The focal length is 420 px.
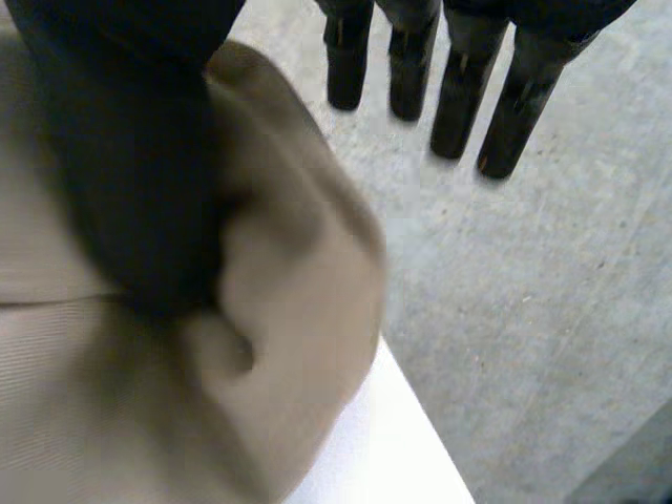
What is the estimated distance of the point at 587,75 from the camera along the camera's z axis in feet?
1.74

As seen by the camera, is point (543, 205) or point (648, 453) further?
point (648, 453)

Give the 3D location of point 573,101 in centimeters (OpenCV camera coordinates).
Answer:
(31.9, -19.4, 54.1)

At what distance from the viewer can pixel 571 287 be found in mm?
663

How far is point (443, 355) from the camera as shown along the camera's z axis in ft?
2.19

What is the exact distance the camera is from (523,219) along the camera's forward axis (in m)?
0.60

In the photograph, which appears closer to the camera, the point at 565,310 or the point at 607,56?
the point at 607,56

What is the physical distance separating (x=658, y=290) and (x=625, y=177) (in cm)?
24.2

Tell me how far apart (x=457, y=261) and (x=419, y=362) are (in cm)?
18.0

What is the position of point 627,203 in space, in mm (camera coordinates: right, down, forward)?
(447, -69, 621)

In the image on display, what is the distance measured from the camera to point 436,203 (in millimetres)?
560

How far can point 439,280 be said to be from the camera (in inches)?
23.94

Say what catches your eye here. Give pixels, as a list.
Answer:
- tan garment [294, 347]

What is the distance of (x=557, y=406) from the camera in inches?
30.38

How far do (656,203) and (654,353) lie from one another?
12.38 inches

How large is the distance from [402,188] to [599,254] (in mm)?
357

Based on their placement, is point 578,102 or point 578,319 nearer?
point 578,102

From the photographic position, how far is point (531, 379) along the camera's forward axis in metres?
0.73
